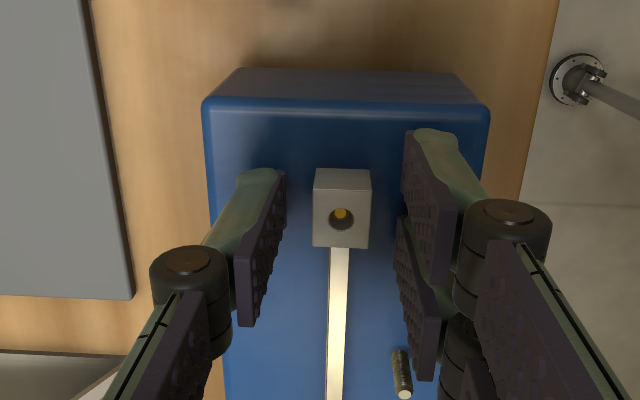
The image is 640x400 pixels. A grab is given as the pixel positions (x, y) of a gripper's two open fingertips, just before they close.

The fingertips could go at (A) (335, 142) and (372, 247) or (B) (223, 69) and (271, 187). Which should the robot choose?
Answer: A

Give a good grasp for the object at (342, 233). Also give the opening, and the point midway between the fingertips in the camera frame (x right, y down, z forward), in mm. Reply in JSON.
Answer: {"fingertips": [[277, 198], [406, 203]], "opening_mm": 38, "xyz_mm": [6, 0, 148]}

